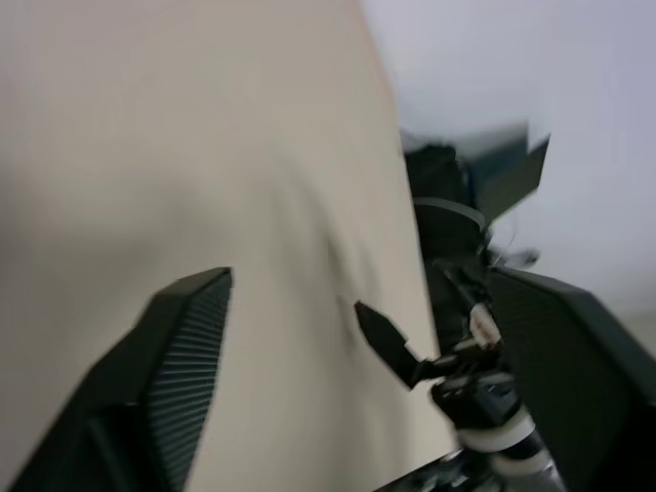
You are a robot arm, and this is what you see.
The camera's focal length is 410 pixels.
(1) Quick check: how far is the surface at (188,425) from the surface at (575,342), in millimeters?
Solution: 69 mm.
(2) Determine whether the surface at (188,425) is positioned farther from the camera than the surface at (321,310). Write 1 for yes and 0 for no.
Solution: 0
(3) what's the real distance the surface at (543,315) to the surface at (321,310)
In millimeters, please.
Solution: 219 mm.
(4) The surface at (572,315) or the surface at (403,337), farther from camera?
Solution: The surface at (403,337).
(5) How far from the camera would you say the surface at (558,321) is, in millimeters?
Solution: 73 mm.
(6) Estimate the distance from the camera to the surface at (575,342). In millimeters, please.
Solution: 69 mm.
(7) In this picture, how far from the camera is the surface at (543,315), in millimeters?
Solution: 79 mm.
